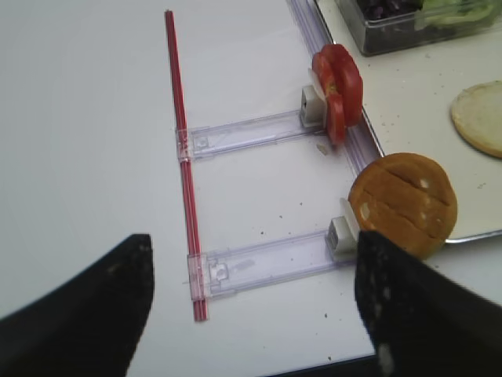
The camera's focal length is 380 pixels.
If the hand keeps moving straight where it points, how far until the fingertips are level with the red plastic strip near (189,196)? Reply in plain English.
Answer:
The red plastic strip near (189,196) lies ahead of the gripper tips, along the gripper axis, by 23.4 centimetres.
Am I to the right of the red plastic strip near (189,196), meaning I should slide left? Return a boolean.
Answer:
true
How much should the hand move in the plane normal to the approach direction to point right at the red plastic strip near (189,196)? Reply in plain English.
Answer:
The in-plane displacement from the gripper axis to the red plastic strip near (189,196) amounts to 5.9 centimetres left and 8.9 centimetres down.
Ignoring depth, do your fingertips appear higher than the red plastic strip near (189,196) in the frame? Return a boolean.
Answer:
False.
